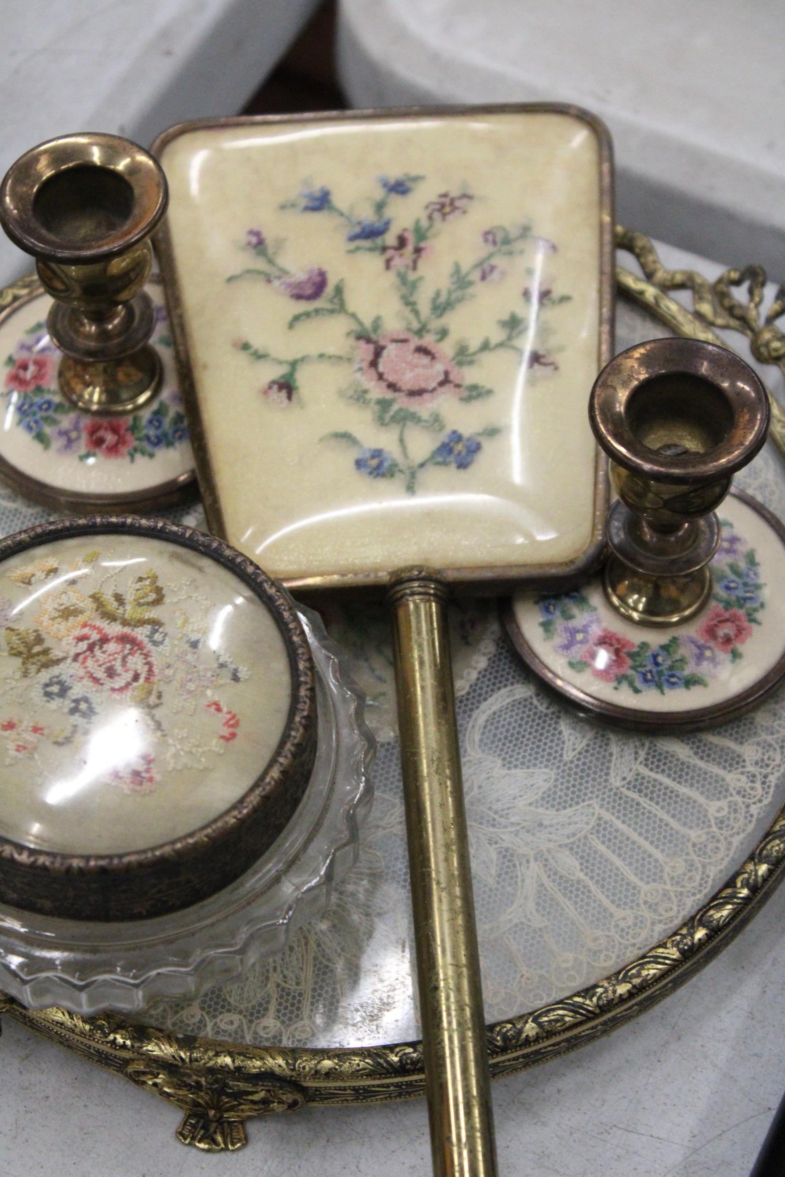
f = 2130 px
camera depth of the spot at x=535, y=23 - 0.714 m.
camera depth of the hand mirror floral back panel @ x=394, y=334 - 0.548 m.
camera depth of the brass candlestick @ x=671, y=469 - 0.473 m.
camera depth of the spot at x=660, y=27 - 0.712 m.
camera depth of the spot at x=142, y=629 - 0.464 m.
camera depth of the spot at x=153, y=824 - 0.444 m.
